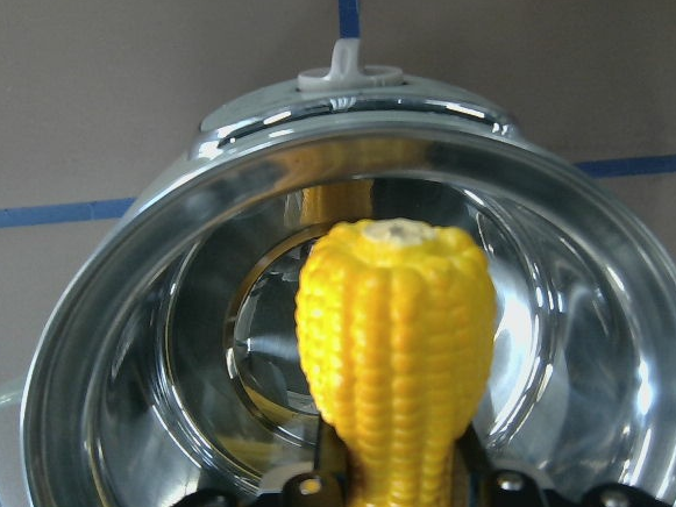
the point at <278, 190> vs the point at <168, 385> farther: The point at <168, 385>.
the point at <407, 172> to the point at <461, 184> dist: 0.019 m.
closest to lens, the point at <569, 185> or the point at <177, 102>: The point at <569, 185>.
